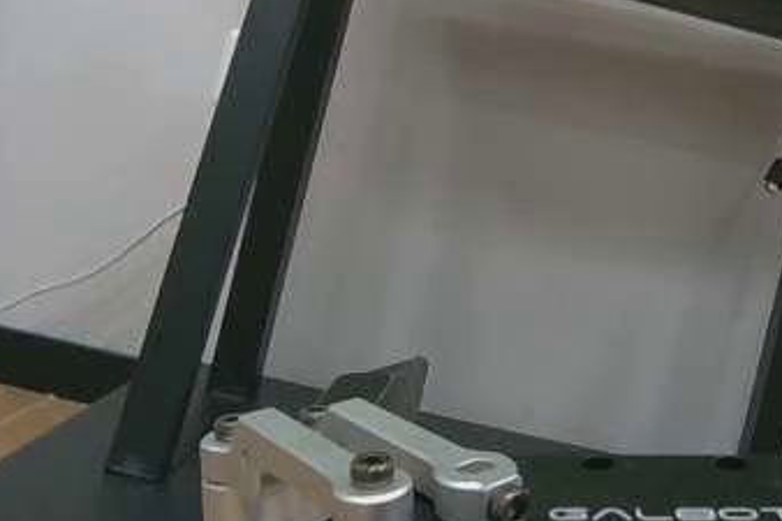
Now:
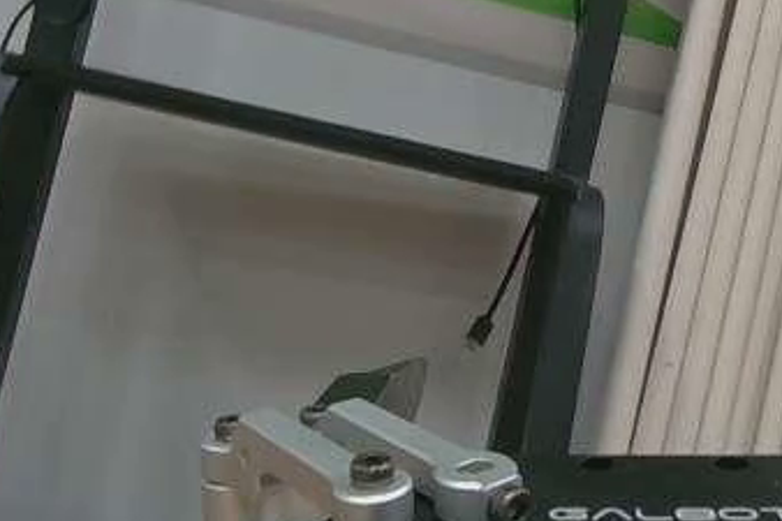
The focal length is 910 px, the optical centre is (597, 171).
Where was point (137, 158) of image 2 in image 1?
[419, 5]
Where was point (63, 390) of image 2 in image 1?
[346, 235]
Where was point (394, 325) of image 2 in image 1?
[669, 185]
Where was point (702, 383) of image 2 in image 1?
out of view
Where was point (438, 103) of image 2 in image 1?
out of view
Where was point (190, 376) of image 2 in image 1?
[466, 228]
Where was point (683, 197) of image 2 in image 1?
out of view
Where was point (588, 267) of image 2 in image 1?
out of view
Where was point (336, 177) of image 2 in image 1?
[613, 28]
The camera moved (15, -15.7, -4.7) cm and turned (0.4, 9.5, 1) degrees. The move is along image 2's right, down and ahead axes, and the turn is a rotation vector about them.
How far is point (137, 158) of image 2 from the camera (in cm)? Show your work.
Same point in image 1: (419, 5)
Lens distortion: small
With the camera's turn undone = (419, 5) rotated by (-0.4, -9.5, -1) degrees = (253, 8)
Parallax in y = 8 − 158 = -150 px
Pixels from centre = 8 − 171 = -163 px
Depth = (focal length × move down − pixels from centre × move ahead) ÷ parallax = (910 × (-15.7) − (-163) × (-4.7)) ÷ (-150) = (-14287 − 766.1) ÷ (-150) = -15053.1 ÷ (-150) = 100.4 cm
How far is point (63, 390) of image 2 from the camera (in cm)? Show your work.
Same point in image 1: (346, 235)
Lens distortion: small
With the camera's turn undone = (346, 235) rotated by (-0.4, -9.5, -1) degrees = (175, 252)
Parallax in y = 252 − 390 = -138 px
Pixels from centre = 252 − 171 = 81 px
Depth = (focal length × move down − pixels from centre × move ahead) ÷ parallax = (910 × (-15.7) − 81 × (-4.7)) ÷ (-138) = (-14287 − (-380.7)) ÷ (-138) = -13906.3 ÷ (-138) = 100.8 cm
